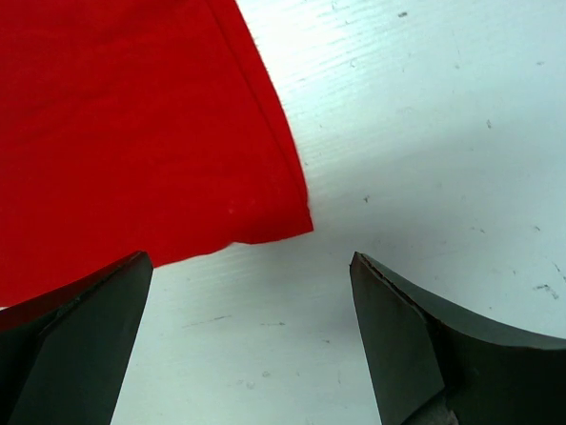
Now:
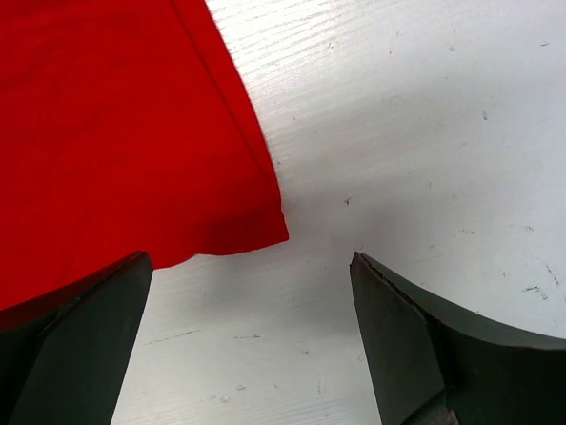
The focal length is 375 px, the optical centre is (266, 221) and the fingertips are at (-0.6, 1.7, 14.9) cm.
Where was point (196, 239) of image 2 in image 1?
[233, 229]
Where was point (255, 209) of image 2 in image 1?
[285, 204]
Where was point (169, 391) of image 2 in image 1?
[201, 374]
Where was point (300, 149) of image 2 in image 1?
[325, 152]
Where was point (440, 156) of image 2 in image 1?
[450, 160]
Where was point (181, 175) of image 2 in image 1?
[222, 173]
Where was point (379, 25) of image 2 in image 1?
[394, 47]
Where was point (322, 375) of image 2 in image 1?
[342, 365]
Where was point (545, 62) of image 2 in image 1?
[542, 79]
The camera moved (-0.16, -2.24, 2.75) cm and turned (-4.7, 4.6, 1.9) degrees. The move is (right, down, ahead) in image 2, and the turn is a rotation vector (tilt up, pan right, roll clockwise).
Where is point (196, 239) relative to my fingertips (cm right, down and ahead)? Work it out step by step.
In image 1: (233, 229)
Lens distortion: small
With the camera's turn undone = (233, 229) rotated by (4.7, -4.6, -1.9) degrees = (202, 200)
Disparity in y = 200 - 239 = -39 px
Pixels from centre = 200 - 221 = -21 px
Depth = (focal length × move down - pixels from centre × move ahead) / disparity = (375 × (-2.24) - (-21) × 2.75) / (-39) = (-840 - (-57.75)) / (-39) = -782.25 / (-39) = 20.1 cm
Right of the camera = (x - centre x) × depth / focal length = (196 - 266) × 20.1 / 375 = -3.8 cm
Down from the camera = (y - centre y) × depth / focal length = (239 - 221) × 20.1 / 375 = 1.0 cm
Offset = (right, down, depth) - fingertips = (-3.8, 1.0, 20.1) - (-0.6, 1.7, 14.9) = (-3.2, -0.7, 5.2) cm
Between the fingers? no
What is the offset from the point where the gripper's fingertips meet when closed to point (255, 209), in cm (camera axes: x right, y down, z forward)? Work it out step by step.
In image 1: (285, 204)
Lens distortion: small
With the camera's turn undone = (285, 204) rotated by (4.7, -4.6, -1.9) degrees = (254, 173)
Disparity in y = 173 - 209 = -36 px
Pixels from centre = 173 - 221 = -48 px
Depth = (focal length × move down - pixels from centre × move ahead) / disparity = (375 × (-2.24) - (-48) × 2.75) / (-36) = (-840 - (-132)) / (-36) = -708 / (-36) = 19.7 cm
Right of the camera = (x - centre x) × depth / focal length = (255 - 266) × 19.7 / 375 = -0.6 cm
Down from the camera = (y - centre y) × depth / focal length = (209 - 221) × 19.7 / 375 = -0.6 cm
Offset = (right, down, depth) - fingertips = (-0.6, -0.6, 19.7) - (-0.6, 1.7, 14.9) = (0.0, -2.3, 4.8) cm
Between the fingers? no
